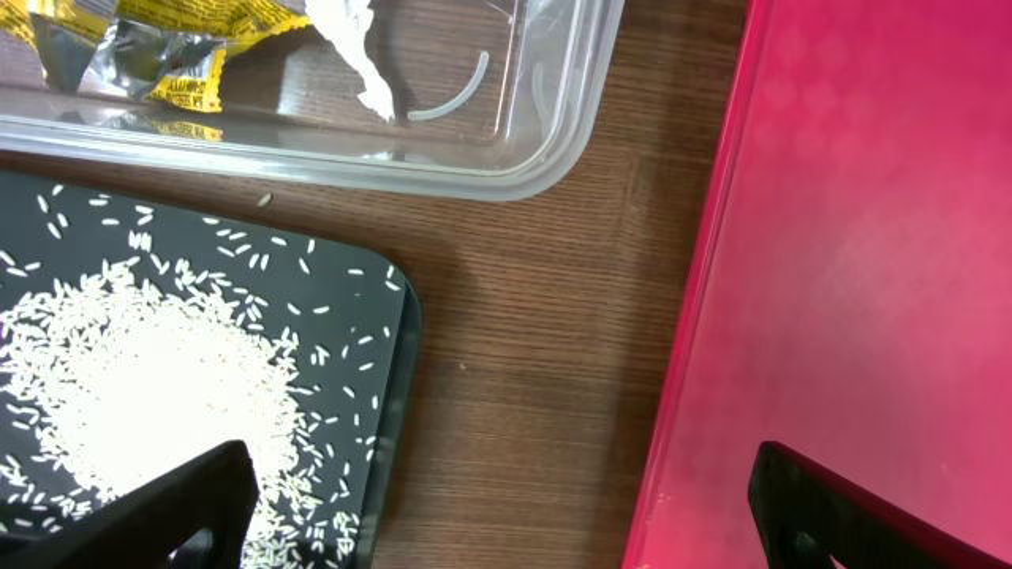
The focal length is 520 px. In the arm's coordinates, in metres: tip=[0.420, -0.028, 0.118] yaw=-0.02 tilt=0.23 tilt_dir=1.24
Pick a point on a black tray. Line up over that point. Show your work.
Black tray: pixel (370, 299)
Where the gripper would land: (483, 295)
Error right in the picture ≈ -0.047 m
Error up in the picture ≈ 0.000 m
Picture right, in the arm's axes = (cos(yaw), sin(yaw)) = (cos(-0.02), sin(-0.02)) = (1.000, -0.020)
Picture up, in the arm's axes = (-sin(yaw), cos(yaw)) = (0.020, 1.000)
Move = error right × picture right + error up × picture up = -0.047 × (1.000, -0.020) + 0.000 × (0.020, 1.000) = (-0.047, 0.001) m
Goal = tip + move = (0.420, -0.028) + (-0.047, 0.001) = (0.373, -0.027) m
Distance to move = √((-0.047)² + 0.001²) = 0.047 m
Already lined up (within 0.02 m)? 0.047 ≥ 0.02, so no
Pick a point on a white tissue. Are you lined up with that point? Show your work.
White tissue: pixel (350, 32)
Where the gripper would land: (483, 295)
Error right in the picture ≈ -0.047 m
Error up in the picture ≈ 0.101 m
Picture right, in the arm's axes = (cos(yaw), sin(yaw)) = (cos(-0.02), sin(-0.02)) = (1.000, -0.020)
Picture up, in the arm's axes = (-sin(yaw), cos(yaw)) = (0.020, 1.000)
Move = error right × picture right + error up × picture up = -0.047 × (1.000, -0.020) + 0.101 × (0.020, 1.000) = (-0.045, 0.102) m
Goal = tip + move = (0.420, -0.028) + (-0.045, 0.102) = (0.375, 0.074) m
Distance to move = √((-0.045)² + 0.102²) = 0.111 m
Lined up (within 0.02 m)? 0.111 ≥ 0.02, so no
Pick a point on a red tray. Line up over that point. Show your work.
Red tray: pixel (842, 357)
Where the gripper would land: (483, 295)
Error right in the picture ≈ 0.169 m
Error up in the picture ≈ -0.033 m
Picture right, in the arm's axes = (cos(yaw), sin(yaw)) = (cos(-0.02), sin(-0.02)) = (1.000, -0.020)
Picture up, in the arm's axes = (-sin(yaw), cos(yaw)) = (0.020, 1.000)
Move = error right × picture right + error up × picture up = 0.169 × (1.000, -0.020) + (-0.033) × (0.020, 1.000) = (0.168, -0.036) m
Goal = tip + move = (0.420, -0.028) + (0.168, -0.036) = (0.588, -0.064) m
Distance to move = √(0.168² + (-0.036)²) = 0.172 m
Already lined up (within 0.02 m)? 0.172 ≥ 0.02, so no
